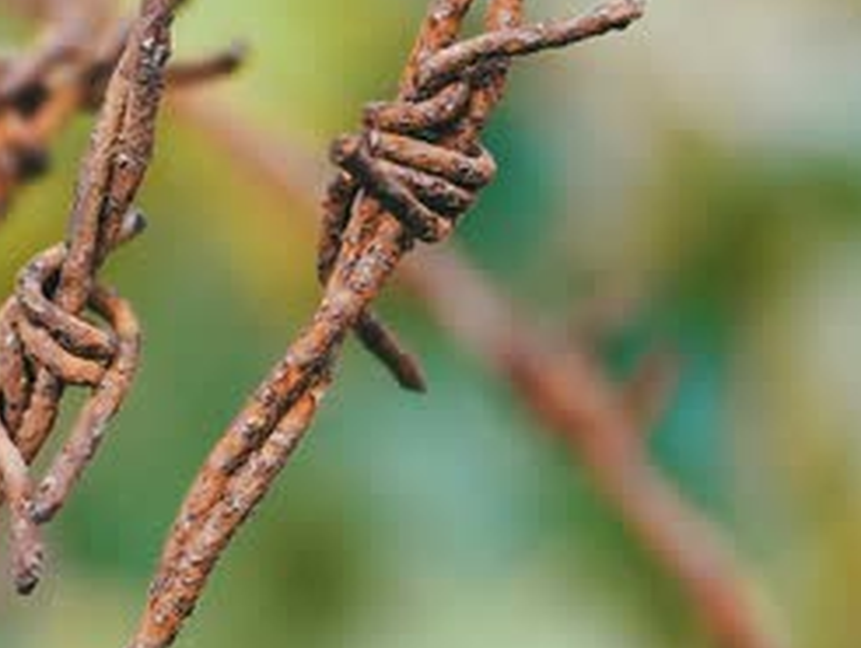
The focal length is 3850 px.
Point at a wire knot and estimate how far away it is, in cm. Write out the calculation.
Location: (33, 394)
Opposite edges: (15, 586), (96, 281)
Size in pixels = sqrt((96 - 15)^2 + (586 - 281)^2) = 316 px
Physical size ≈ 3.2 cm
Depth = focal length * physical size / size in pixels = 3850 * 3.2 / 316 = 39.0 cm
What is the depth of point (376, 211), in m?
0.389
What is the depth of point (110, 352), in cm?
38.8
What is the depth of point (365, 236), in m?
0.389
